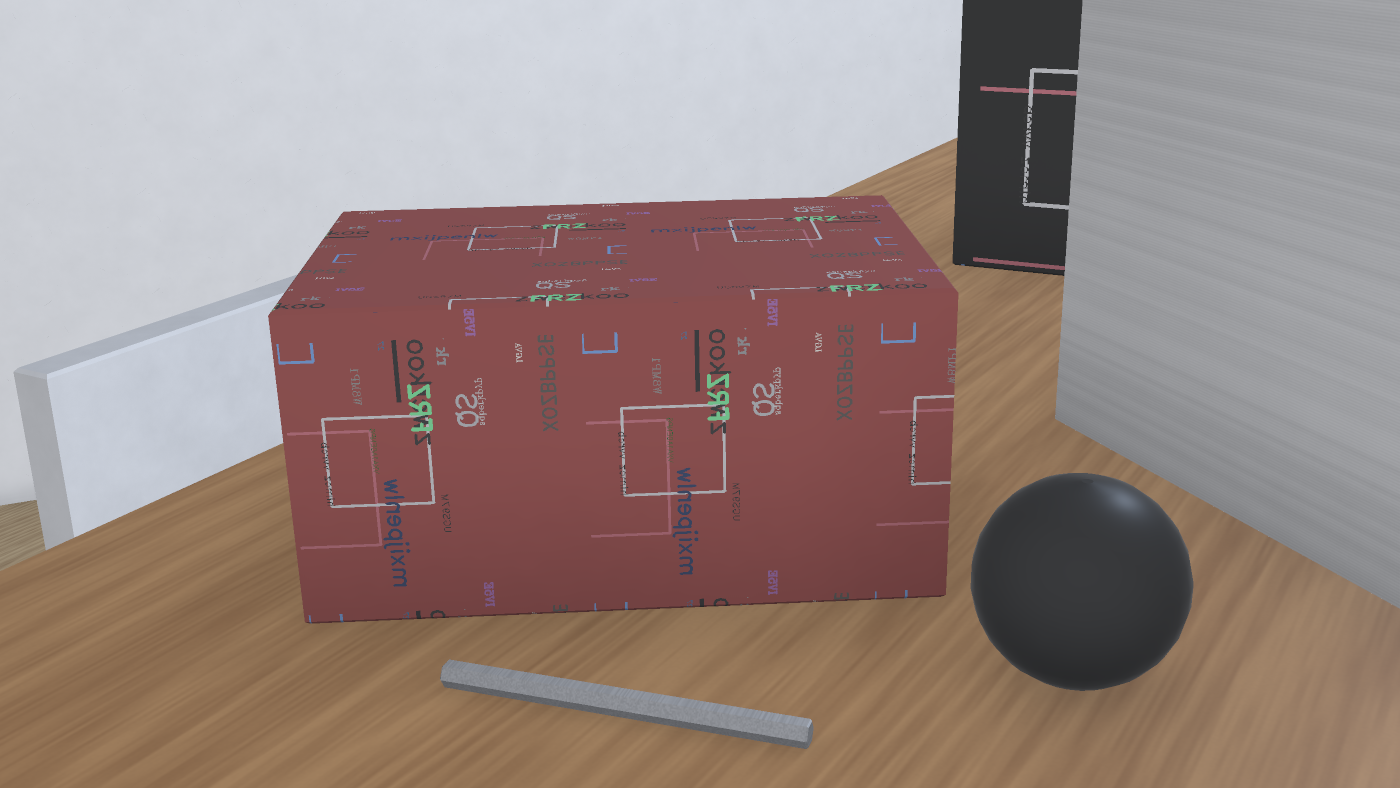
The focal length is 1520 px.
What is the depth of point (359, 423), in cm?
29.8
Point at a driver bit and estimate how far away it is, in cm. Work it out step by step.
Pixel: (629, 704)
Edge pixels: (441, 672), (812, 734)
Span in the image = sqrt((812 - 441)^2 + (734 - 672)^2) = 376 px
Real span ≈ 7.2 cm
Depth = focal length * real span / span in the image = 1520 * 7.2 / 376 = 29.1 cm
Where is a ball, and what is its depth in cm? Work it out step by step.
Pixel: (1081, 581)
Edge pixels: (971, 582), (1192, 582)
Span in the image = 1192 - 971 = 221 px
Real span ≈ 3.8 cm
Depth = focal length * real span / span in the image = 1520 * 3.8 / 221 = 26.1 cm
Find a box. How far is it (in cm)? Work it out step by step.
Pixel: (616, 408)
Edge pixels: (281, 419), (953, 390)
Span in the image = sqrt((953 - 281)^2 + (419 - 390)^2) = 673 px
Real span ≈ 13.2 cm
Depth = focal length * real span / span in the image = 1520 * 13.2 / 673 = 29.8 cm
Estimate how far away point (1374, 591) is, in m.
0.316
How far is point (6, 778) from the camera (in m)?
0.263
